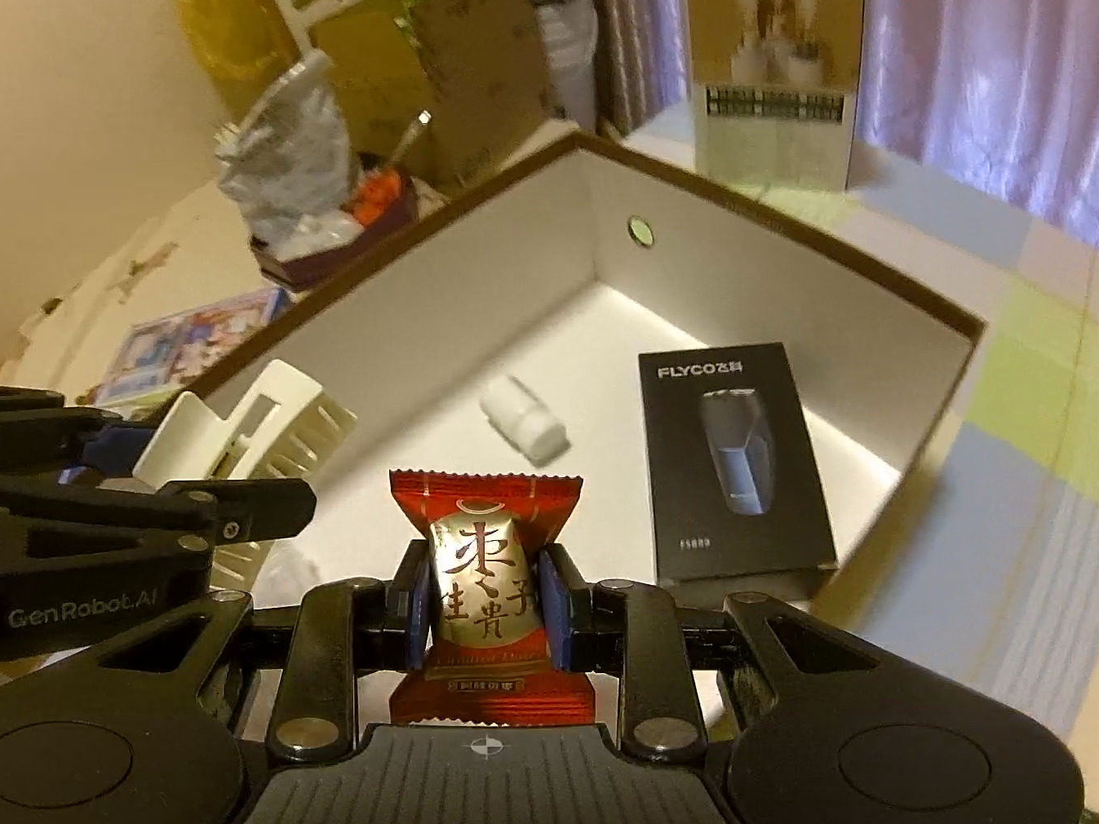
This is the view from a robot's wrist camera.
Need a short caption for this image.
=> Gripper holding wrapped date snack over box
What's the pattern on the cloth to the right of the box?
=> Pastel checks
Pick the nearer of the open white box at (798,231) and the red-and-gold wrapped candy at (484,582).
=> It's the red-and-gold wrapped candy.
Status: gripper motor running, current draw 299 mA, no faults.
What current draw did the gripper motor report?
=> The gripper motor reported a current draw of 299 mA.
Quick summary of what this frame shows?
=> A black gripper holds a small wrapped snack over an open white box containing a FLYCO carton and a small white bottle-like item, with a white claw clip held at the left.
